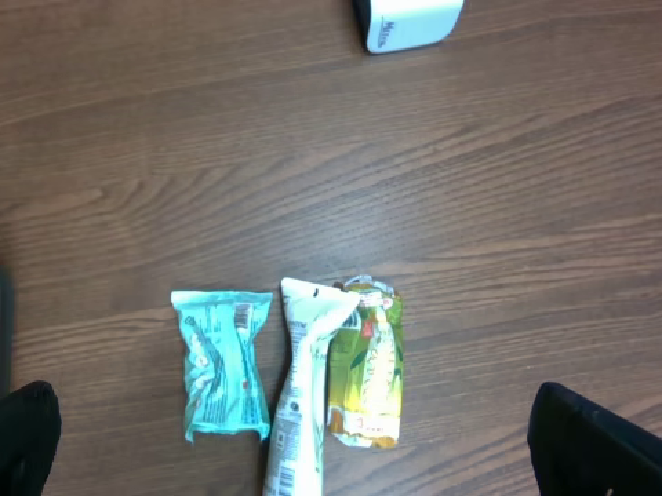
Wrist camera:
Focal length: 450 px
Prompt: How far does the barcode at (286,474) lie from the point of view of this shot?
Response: Approx. 34.3 centimetres

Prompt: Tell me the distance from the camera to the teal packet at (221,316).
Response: Approx. 38.0 centimetres

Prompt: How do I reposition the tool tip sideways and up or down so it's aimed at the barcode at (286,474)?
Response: 0.0 centimetres to the right / 23.4 centimetres down

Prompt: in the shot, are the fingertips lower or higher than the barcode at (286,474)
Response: Higher

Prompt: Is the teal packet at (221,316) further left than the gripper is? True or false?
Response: True

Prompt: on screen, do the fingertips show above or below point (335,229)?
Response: Below

